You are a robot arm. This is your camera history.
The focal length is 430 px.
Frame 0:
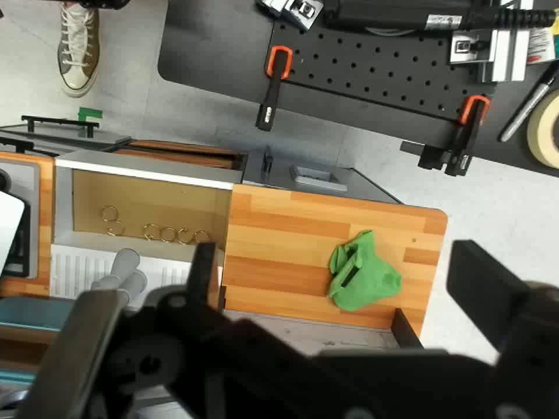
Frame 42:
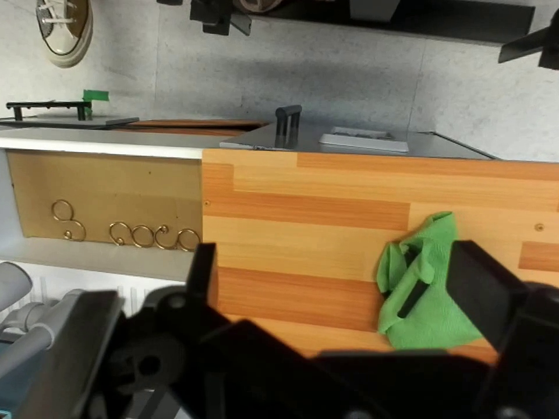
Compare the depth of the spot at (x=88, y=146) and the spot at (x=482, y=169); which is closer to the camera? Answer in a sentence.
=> Between the spot at (x=88, y=146) and the spot at (x=482, y=169), the one closer to the camera is the spot at (x=482, y=169).
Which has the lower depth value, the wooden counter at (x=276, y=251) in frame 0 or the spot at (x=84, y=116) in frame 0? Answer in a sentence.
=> Looking at the wooden counter at (x=276, y=251) in frame 0 and the spot at (x=84, y=116) in frame 0, what sits nearer the lens is the wooden counter at (x=276, y=251) in frame 0.
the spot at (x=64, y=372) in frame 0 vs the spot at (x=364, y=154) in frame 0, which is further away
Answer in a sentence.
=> Of the spot at (x=64, y=372) in frame 0 and the spot at (x=364, y=154) in frame 0, the more distant from the viewpoint is the spot at (x=364, y=154) in frame 0.
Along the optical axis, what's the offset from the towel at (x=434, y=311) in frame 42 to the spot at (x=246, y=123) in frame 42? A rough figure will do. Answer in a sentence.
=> The camera's distance to the spot at (x=246, y=123) in frame 42 is greater than its distance to the towel at (x=434, y=311) in frame 42 by 0.6 metres.
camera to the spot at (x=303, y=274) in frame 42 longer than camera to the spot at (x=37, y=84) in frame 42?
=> No
